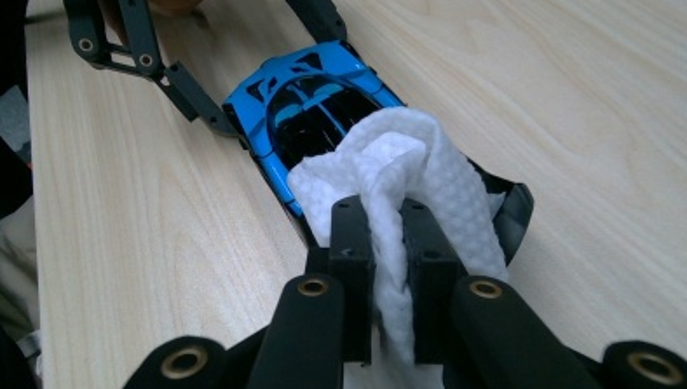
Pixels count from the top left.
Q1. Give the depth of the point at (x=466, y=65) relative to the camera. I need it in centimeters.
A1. 18.8 cm.

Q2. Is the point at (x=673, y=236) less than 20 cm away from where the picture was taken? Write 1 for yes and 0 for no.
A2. 1

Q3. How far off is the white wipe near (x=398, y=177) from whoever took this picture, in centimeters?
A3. 9.0 cm.

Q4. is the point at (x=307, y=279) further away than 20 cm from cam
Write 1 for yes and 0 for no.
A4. 0

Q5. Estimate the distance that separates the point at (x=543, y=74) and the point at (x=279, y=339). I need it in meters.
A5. 0.177 m.

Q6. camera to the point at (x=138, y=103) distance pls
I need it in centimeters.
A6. 21.9 cm.

